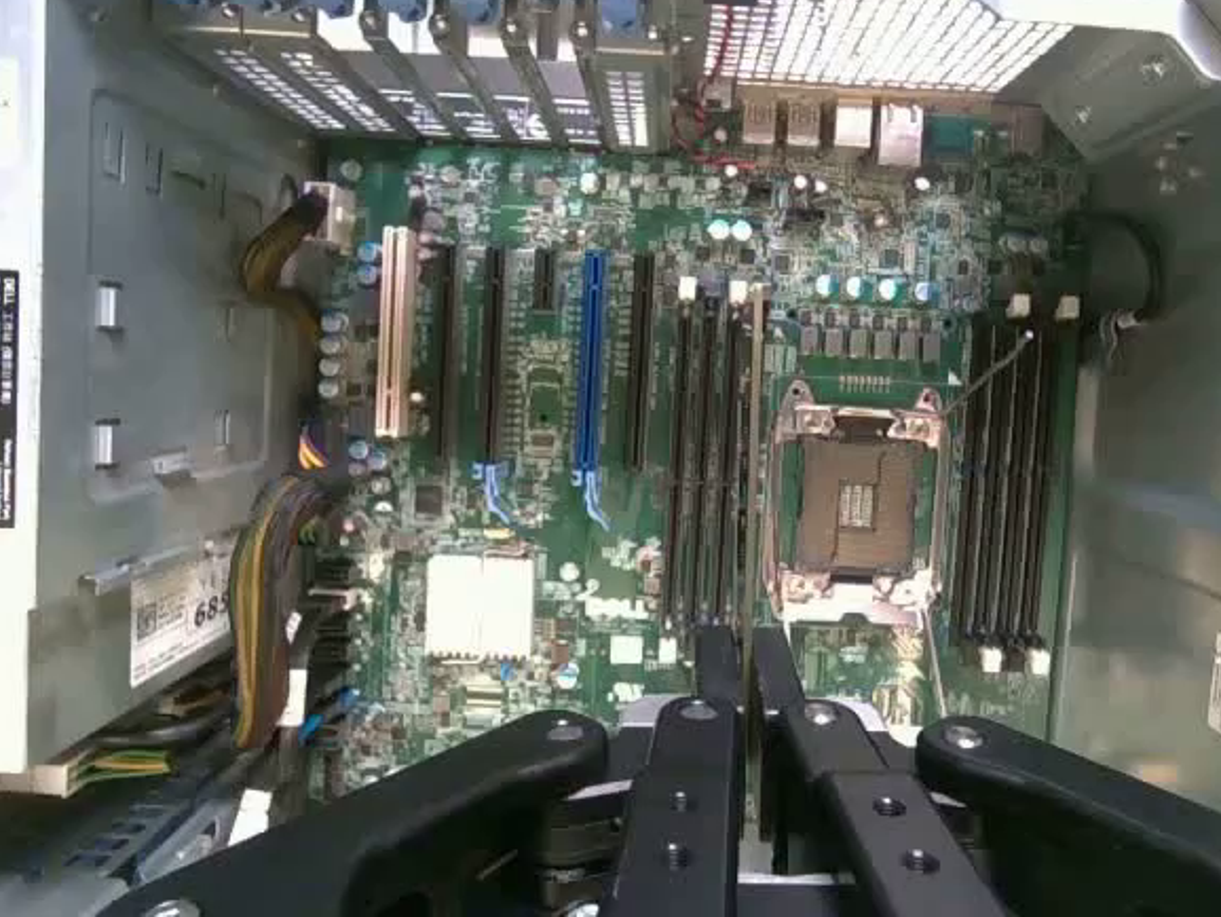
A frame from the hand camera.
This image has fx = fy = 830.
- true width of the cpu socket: 7.6 centimetres.
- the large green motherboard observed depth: 34.1 centimetres.
